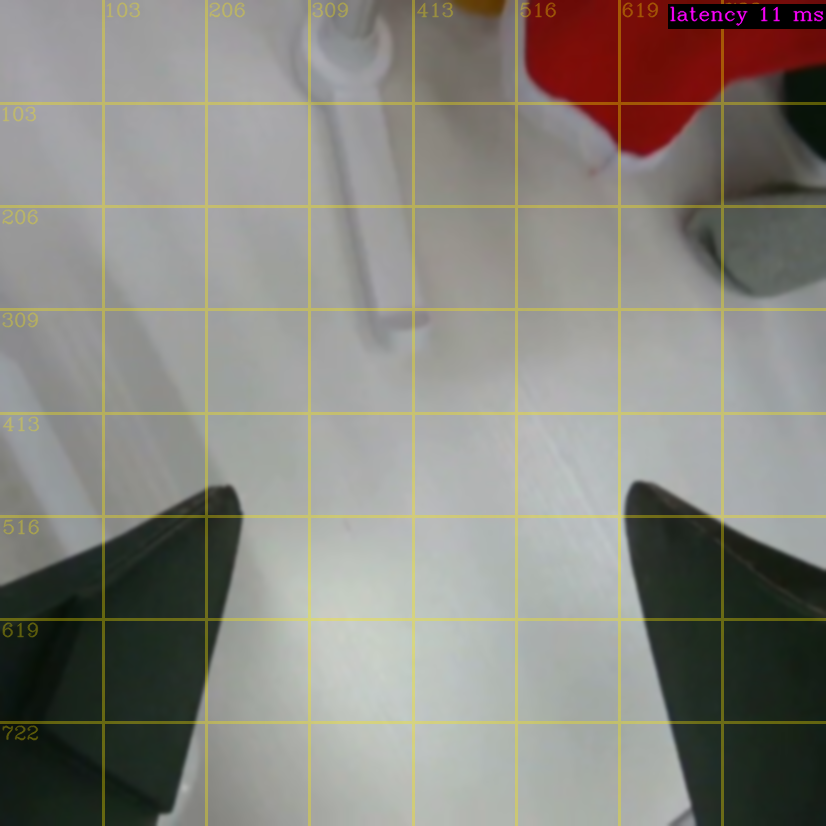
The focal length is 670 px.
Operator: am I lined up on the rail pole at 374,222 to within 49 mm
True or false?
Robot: False
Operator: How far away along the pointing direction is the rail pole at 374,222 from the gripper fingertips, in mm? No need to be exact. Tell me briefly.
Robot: Around 264 mm to go.
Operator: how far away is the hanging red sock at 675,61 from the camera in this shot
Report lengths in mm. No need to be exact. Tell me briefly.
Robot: 291 mm or so.
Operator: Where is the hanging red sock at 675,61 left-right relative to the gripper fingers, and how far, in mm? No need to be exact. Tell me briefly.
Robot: Maybe 106 mm right.
